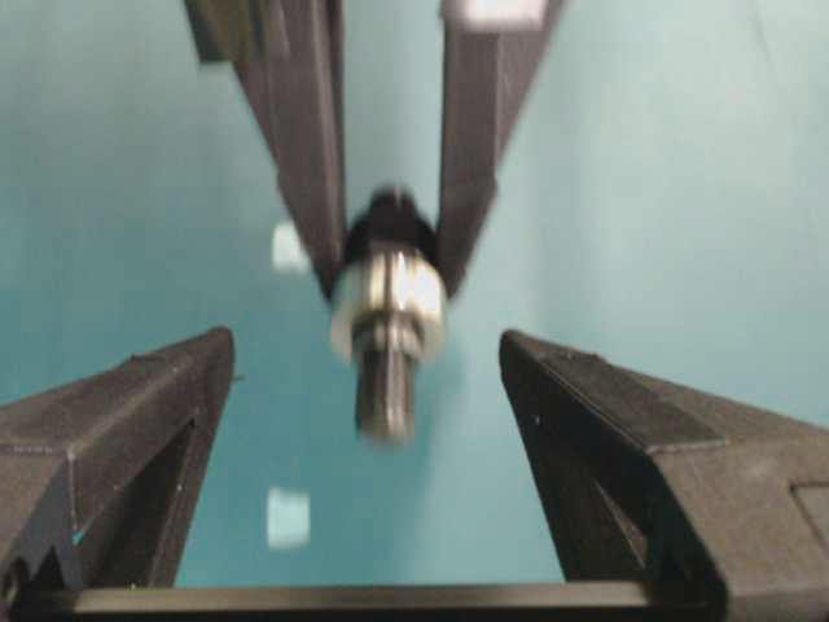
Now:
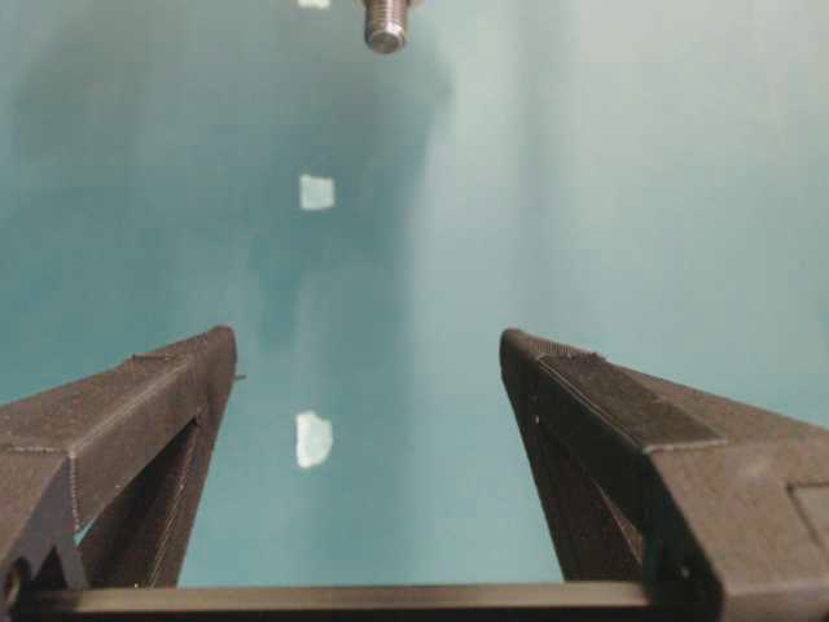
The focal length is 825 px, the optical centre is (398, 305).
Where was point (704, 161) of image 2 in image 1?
hidden
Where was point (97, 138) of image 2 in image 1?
out of view
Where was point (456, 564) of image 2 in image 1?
out of view
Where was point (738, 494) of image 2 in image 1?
on the gripper
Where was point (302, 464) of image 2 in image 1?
out of view
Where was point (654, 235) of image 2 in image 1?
hidden
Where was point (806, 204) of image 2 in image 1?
out of view
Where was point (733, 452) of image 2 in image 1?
on the gripper
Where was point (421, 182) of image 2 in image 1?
[428, 534]
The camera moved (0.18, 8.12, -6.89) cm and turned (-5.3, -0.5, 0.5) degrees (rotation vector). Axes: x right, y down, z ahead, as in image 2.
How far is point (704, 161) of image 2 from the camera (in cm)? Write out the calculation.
Same point in image 1: hidden, so can't triangulate
Estimated depth ≈ 29.7 cm
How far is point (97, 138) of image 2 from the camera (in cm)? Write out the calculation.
Same point in image 1: out of view, so can't triangulate
Estimated depth ≈ 28.0 cm
